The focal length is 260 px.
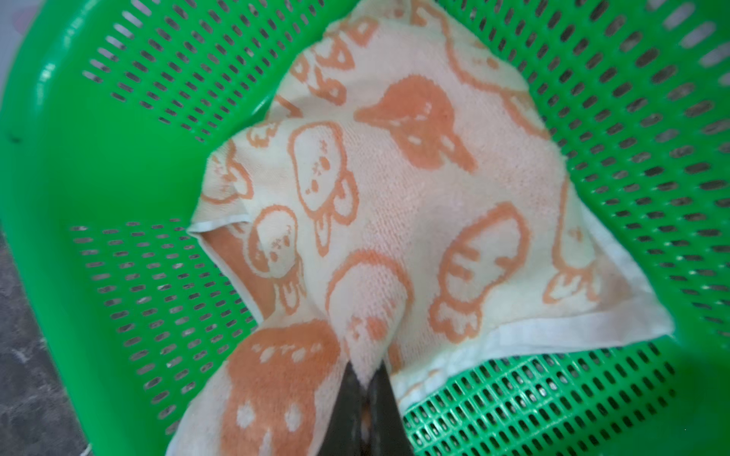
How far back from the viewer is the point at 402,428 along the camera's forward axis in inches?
2.51

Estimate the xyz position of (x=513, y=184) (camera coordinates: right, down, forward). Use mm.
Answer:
(63, -17, 108)

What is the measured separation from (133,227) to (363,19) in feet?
0.568

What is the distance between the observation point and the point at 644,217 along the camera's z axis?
0.412 ft

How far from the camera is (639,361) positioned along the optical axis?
0.134m

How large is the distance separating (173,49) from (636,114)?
0.732 feet

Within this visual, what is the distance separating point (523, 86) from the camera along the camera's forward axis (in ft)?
0.394

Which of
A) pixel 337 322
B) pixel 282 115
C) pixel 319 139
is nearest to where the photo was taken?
pixel 337 322

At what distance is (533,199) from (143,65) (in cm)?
20.5

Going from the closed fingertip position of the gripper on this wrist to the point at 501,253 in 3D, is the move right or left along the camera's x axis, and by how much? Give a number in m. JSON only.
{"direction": "right", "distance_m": 0.059}

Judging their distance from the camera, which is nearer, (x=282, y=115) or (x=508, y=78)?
(x=508, y=78)

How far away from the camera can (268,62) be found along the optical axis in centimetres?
16.3

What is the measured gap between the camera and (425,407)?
15.9 cm

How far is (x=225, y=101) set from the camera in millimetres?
167

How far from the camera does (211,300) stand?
16.2 centimetres

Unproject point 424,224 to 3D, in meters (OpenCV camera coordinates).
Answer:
(0.024, -0.001, 0.102)

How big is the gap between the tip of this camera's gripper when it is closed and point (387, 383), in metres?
0.019

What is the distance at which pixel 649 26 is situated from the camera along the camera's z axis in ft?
0.297

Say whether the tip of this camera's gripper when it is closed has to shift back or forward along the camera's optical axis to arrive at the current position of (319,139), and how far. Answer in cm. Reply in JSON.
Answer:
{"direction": "forward", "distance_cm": 2.7}

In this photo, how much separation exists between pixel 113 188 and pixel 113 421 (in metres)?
0.114

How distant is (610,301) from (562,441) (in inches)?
3.19

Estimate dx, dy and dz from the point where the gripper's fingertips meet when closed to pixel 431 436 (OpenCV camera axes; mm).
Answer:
(43, 71, 65)

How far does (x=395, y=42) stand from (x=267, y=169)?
9.5cm

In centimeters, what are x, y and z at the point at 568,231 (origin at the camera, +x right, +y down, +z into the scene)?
(8.9, 0.1, 11.1)

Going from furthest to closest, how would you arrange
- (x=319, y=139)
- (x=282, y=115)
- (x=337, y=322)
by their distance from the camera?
(x=282, y=115) → (x=319, y=139) → (x=337, y=322)

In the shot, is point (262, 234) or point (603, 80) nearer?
point (603, 80)
